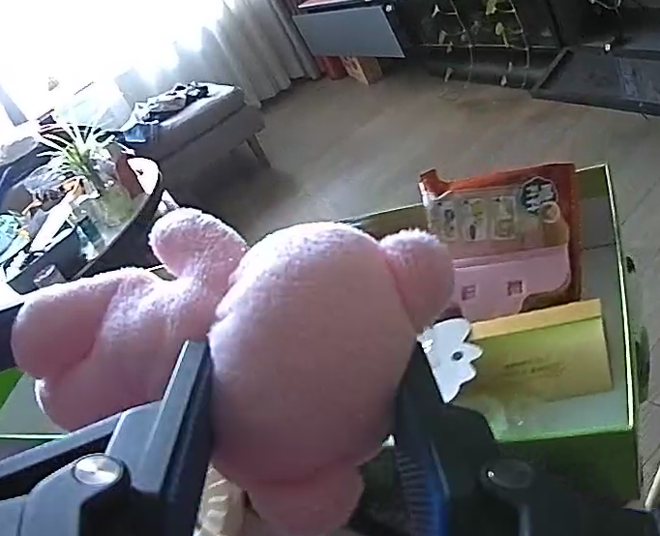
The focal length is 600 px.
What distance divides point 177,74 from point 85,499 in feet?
9.11

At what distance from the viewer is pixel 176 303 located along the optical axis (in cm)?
12.6

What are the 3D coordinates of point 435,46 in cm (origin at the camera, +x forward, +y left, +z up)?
(192.7, -36.8, 75.5)

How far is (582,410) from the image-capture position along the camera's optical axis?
0.31 m

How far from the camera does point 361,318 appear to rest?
10.7 cm

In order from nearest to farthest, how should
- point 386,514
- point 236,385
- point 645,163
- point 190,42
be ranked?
point 236,385 < point 386,514 < point 645,163 < point 190,42

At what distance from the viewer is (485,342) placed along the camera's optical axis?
32.4 cm

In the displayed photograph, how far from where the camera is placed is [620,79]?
126.6cm

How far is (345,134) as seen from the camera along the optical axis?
2.15m

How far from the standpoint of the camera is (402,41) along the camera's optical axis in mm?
1997

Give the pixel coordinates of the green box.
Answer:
(616, 412)

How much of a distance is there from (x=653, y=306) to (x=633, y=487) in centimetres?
83.8

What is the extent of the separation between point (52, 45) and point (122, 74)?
14.10 inches

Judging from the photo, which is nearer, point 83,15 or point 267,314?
point 267,314

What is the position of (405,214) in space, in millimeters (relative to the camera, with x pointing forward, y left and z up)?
(431, -56, 39)

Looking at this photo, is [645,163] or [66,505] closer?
[66,505]

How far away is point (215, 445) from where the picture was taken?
10.6cm

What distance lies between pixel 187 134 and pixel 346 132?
0.59 meters
